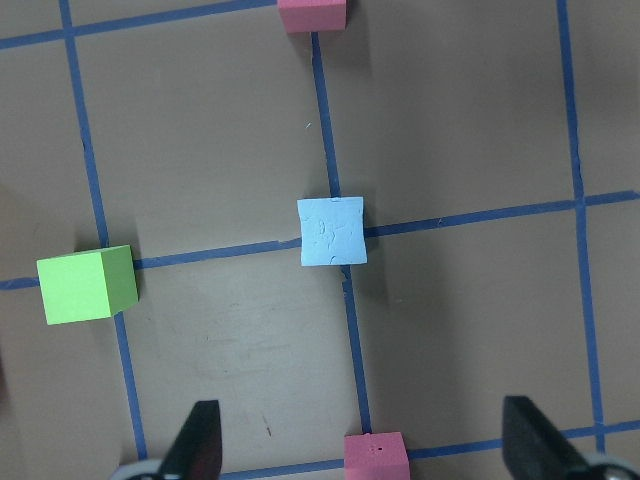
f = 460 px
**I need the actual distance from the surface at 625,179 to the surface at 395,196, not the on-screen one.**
Approximately 0.228 metres.

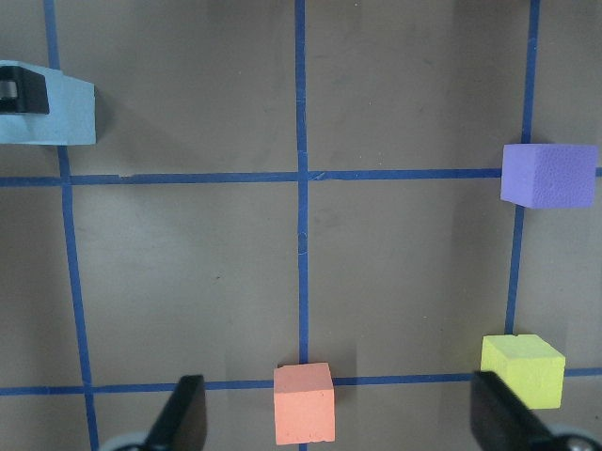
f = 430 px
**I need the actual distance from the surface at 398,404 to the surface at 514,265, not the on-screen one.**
Approximately 0.209 metres.

